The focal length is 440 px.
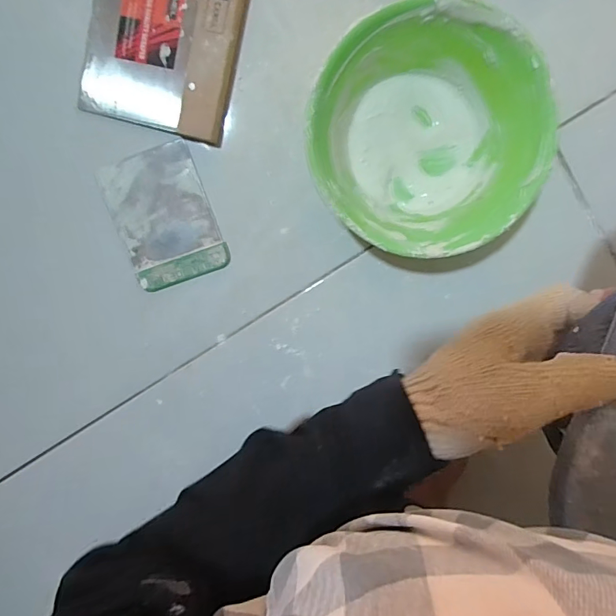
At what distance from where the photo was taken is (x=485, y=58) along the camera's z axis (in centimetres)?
32.3

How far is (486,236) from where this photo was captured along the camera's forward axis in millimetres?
307

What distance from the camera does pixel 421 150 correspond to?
0.35 metres

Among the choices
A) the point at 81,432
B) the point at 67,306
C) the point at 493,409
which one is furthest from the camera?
the point at 67,306

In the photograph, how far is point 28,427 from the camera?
0.47m

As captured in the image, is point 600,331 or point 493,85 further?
point 493,85

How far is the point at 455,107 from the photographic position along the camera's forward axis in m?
0.34

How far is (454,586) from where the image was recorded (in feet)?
0.36

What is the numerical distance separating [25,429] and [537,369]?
485 mm

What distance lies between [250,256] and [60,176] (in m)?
0.29

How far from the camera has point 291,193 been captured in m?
0.37

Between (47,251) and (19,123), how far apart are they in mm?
133

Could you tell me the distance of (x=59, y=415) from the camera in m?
0.51

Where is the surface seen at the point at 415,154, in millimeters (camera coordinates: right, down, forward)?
(89, -126, 355)

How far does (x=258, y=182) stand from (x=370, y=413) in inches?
8.24

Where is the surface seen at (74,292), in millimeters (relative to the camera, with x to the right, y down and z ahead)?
(-277, -18, 522)

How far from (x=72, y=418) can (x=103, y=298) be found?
0.15m

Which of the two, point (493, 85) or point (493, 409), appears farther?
point (493, 85)

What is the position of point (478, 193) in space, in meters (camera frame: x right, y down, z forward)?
(0.135, -0.091, 0.345)

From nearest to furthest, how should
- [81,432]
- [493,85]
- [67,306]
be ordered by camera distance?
[493,85] → [81,432] → [67,306]

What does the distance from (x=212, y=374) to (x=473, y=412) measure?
244 mm

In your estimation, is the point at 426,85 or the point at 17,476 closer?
the point at 426,85

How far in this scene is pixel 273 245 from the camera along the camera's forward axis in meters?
0.38
